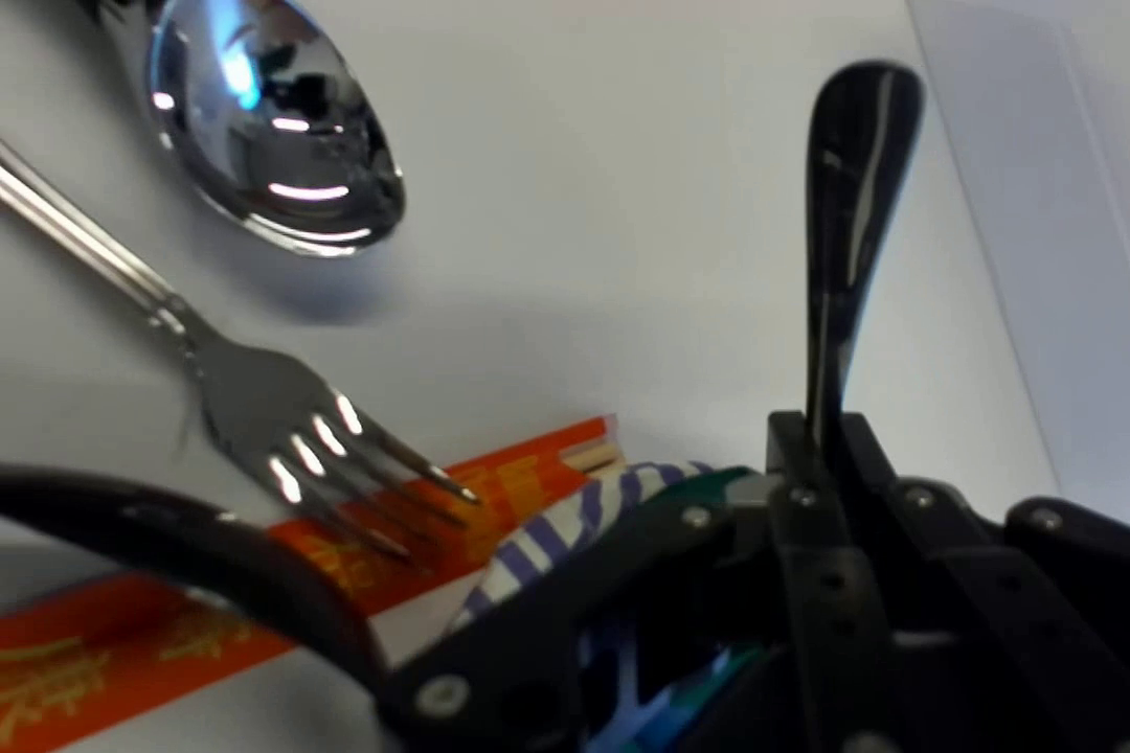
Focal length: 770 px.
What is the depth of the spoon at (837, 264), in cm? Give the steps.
Real size ≈ 6.8 cm
Edges: (807, 414), (878, 61)
Size in pixels = √((878 - 807)² + (414 - 61)²) = 360 px
Distance = focal length · real size / size in pixels = 770 · 6.8 / 360 = 14.5 cm
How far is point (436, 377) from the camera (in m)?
0.204
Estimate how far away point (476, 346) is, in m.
0.211
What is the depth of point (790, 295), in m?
0.280
